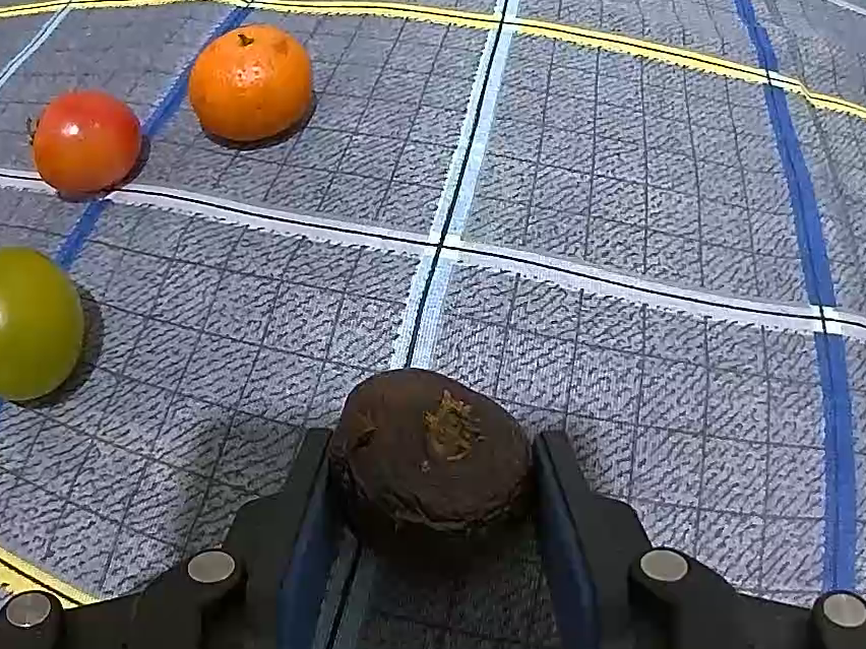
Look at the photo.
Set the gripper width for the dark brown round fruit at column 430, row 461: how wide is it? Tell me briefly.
The dark brown round fruit at column 430, row 461 has a width of 37 millimeters.
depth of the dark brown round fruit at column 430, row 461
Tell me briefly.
The dark brown round fruit at column 430, row 461 sits 103 millimeters from the camera.
